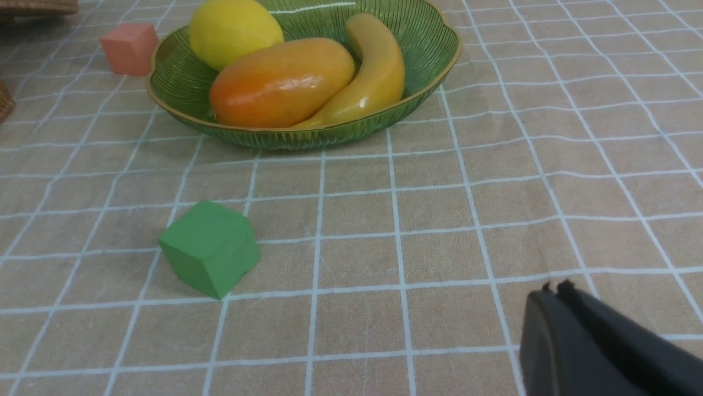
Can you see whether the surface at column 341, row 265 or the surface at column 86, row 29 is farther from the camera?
The surface at column 86, row 29.
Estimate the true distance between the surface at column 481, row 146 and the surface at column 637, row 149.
3.9 inches.
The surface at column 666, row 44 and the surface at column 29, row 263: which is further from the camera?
The surface at column 666, row 44.
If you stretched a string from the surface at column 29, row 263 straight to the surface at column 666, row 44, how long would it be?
20.0 inches.
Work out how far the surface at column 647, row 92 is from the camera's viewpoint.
14.9 inches.
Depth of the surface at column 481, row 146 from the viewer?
13.7 inches.
